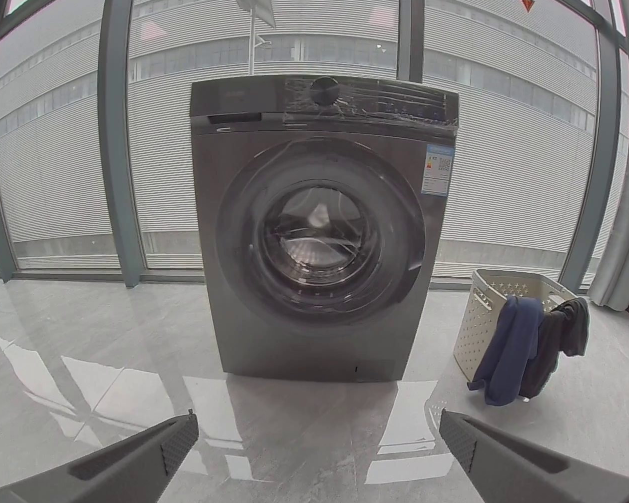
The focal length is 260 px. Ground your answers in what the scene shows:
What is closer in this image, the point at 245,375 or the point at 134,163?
the point at 245,375

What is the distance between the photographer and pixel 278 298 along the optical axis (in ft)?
2.19

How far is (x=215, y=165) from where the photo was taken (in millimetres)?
559

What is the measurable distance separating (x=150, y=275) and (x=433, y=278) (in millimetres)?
1725

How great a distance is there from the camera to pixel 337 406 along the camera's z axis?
2.248 ft

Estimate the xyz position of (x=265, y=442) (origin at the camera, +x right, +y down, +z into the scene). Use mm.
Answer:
(-131, 494, 559)

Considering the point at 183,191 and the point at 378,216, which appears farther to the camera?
the point at 183,191

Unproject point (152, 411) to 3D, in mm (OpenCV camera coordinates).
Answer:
(-491, 464, 605)

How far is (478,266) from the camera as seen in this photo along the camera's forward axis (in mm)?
1496

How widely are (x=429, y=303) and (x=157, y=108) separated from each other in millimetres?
1781

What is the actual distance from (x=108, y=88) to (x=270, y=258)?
132.7 cm

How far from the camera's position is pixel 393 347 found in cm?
71.1

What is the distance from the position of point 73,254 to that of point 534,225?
3.12 m

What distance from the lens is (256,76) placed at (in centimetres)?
49.4

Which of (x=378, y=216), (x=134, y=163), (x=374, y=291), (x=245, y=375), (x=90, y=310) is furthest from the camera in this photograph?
(x=134, y=163)

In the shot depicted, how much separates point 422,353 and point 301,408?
532mm

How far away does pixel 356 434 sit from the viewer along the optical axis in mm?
593

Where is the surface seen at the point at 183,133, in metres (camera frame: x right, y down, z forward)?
(-0.675, -0.632, 1.225)

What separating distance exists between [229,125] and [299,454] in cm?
79.6

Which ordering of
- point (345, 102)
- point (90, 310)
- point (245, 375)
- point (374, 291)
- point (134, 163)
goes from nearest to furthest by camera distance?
point (345, 102) → point (374, 291) → point (245, 375) → point (90, 310) → point (134, 163)

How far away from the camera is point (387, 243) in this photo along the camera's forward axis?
2.013 feet

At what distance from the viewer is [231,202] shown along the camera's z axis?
23.10 inches
